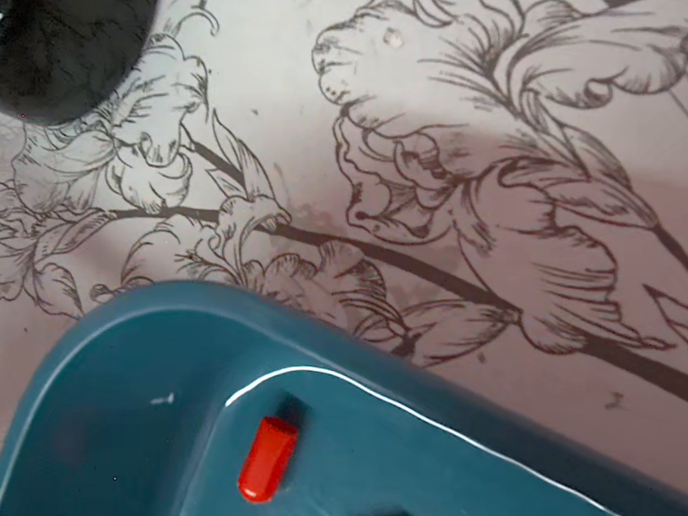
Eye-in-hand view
I need to know: is the spot at pixel 258,175 nearer the camera than the spot at pixel 42,508 is? Return a boolean.
Answer: False
I want to know how far the spot at pixel 559,147 is from the camera. Measure in cm. A rough figure will do.
Answer: 15 cm
What distance is the spot at pixel 47,473 from the camera at (cm)? A rough figure will do.
Answer: 12 cm
Along the viewing direction, how far away is the spot at pixel 257,461 (cm)? A rough figure will do.
Answer: 16 cm
Q: distance between the spot at pixel 494,28 and the spot at pixel 257,461 (cm)? A rough figure will do.
Answer: 13 cm
Along the viewing direction, how far away is the spot at pixel 88,176 (cm)? A rough figure will do.
Answer: 21 cm
What's the depth to the spot at pixel 494,28 (cm)? A rough figure will do.
Answer: 16 cm
